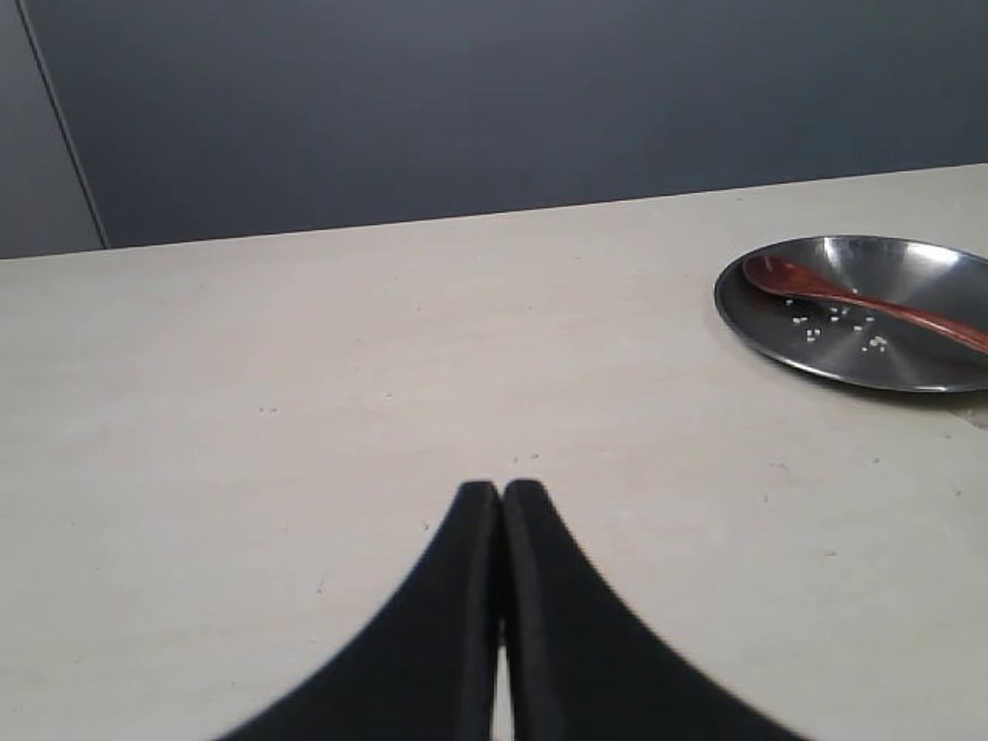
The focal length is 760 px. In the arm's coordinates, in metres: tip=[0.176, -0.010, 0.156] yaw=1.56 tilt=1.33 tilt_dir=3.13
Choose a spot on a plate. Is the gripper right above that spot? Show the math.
Plate: pixel (911, 352)
Going straight down, the gripper lands: below the picture
Error right in the picture ≈ 0.254 m
Error up in the picture ≈ 0.303 m
Picture right, in the arm's axes = (cos(yaw), sin(yaw)) = (cos(1.56), sin(1.56)) = (0.011, 1.000)
Picture up, in the arm's axes = (-sin(yaw), cos(yaw)) = (-1.000, 0.011)
Move = error right · picture right + error up · picture up = 0.254 · (0.011, 1.000) + 0.303 · (-1.000, 0.011) = (-0.300, 0.257) m
Target = tip + move = (0.176, -0.010) + (-0.300, 0.257) = (-0.124, 0.247) m
Distance to move = √((-0.300)² + 0.257²) = 0.395 m
Lined up (within 0.02 m)? 0.395 ≥ 0.02, so no
